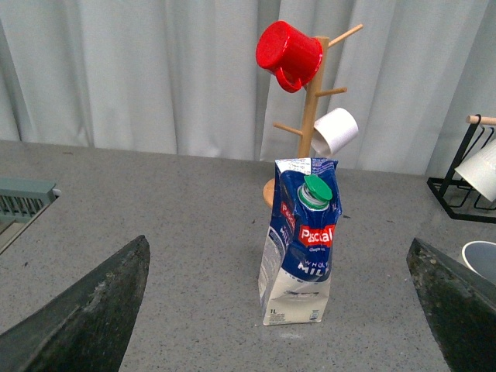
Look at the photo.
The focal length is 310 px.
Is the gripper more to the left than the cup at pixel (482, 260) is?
yes
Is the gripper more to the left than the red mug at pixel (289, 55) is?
yes
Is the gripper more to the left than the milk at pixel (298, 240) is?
yes
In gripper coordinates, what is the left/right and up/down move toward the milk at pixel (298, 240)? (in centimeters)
3.8cm to the right, 12.0cm down
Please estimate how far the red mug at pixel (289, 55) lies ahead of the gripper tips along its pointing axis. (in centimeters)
about 36.4cm
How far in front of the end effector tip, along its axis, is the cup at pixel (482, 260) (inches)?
about 8.1in
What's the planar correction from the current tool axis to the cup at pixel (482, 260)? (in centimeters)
27.9cm to the right, 19.7cm down
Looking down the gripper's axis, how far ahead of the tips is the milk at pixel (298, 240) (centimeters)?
about 15.1cm
